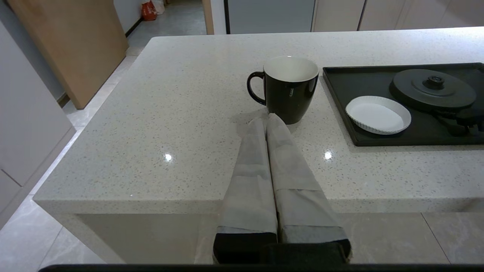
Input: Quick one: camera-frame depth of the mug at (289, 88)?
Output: approximately 0.387 m
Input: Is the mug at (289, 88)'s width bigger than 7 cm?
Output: yes
